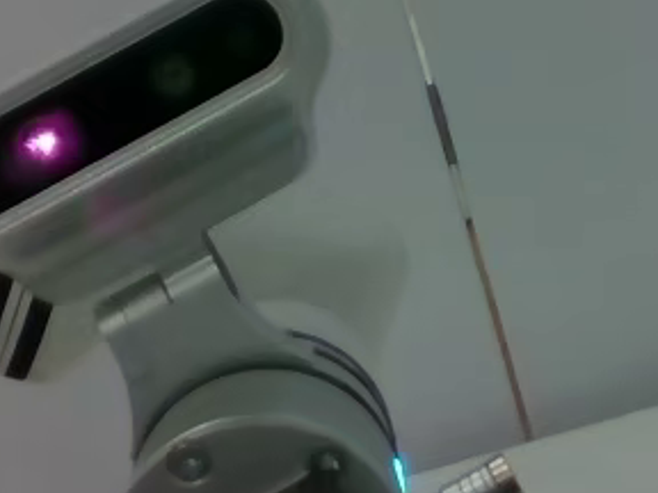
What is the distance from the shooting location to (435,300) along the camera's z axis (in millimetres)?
736

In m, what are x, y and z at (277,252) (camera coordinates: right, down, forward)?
(-0.027, 0.003, 0.722)

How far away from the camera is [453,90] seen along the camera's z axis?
0.69 metres

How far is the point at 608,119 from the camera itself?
703 millimetres

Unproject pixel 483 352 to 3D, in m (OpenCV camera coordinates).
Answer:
(0.084, 0.058, 0.749)

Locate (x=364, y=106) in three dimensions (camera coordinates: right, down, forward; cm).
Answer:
(1.8, -7.1, 69.5)

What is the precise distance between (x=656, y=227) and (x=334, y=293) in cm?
17.6

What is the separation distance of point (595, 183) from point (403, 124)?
107 mm

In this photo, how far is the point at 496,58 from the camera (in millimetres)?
689

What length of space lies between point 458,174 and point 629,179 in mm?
91

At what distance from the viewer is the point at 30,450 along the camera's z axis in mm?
749

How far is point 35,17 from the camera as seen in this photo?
671 mm

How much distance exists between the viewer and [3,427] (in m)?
0.74

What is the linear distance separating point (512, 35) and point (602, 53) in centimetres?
4.7

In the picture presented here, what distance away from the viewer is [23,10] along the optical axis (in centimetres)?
67.0

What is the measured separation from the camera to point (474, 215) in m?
0.72
